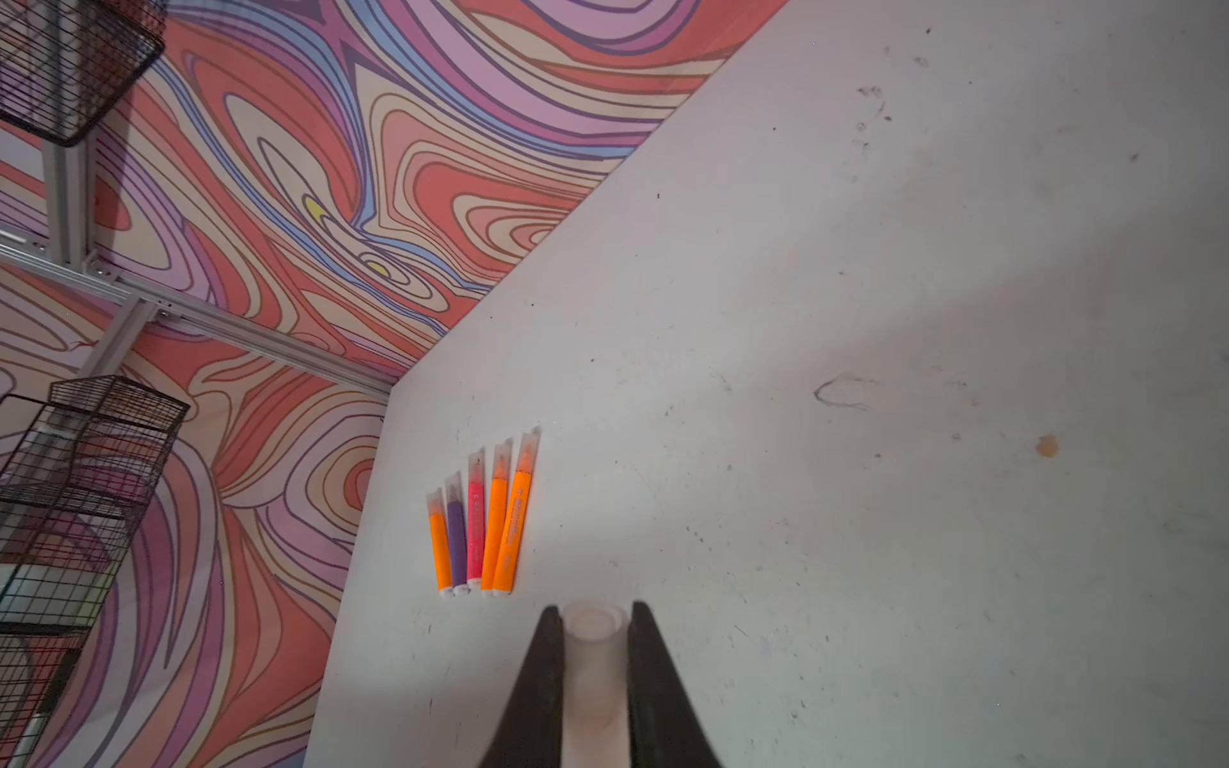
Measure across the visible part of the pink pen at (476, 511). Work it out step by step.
Physical size ≈ 13.5 cm
Edge pixels: (475, 590), (477, 451)
Apparent size = √((477 - 475)² + (590 - 451)²) = 139 px
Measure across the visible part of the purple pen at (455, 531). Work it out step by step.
Physical size ≈ 13.3 cm
Edge pixels: (453, 475), (459, 594)
Apparent size = √((459 - 453)² + (594 - 475)²) = 119 px
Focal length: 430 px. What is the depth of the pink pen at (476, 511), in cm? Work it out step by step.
Distance = focal length × physical size / apparent size = 430 × 13.5 / 139 = 41.8 cm
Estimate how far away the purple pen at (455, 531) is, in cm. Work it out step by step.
Distance = focal length × physical size / apparent size = 430 × 13.3 / 119 = 48.1 cm
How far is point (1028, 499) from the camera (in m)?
0.161
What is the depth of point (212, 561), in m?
0.617
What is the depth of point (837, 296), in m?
0.243
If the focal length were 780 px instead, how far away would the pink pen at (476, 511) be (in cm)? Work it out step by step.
Distance = focal length × physical size / apparent size = 780 × 13.5 / 139 = 75.8 cm
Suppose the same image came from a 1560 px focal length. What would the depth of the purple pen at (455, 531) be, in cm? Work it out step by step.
Distance = focal length × physical size / apparent size = 1560 × 13.3 / 119 = 174.4 cm
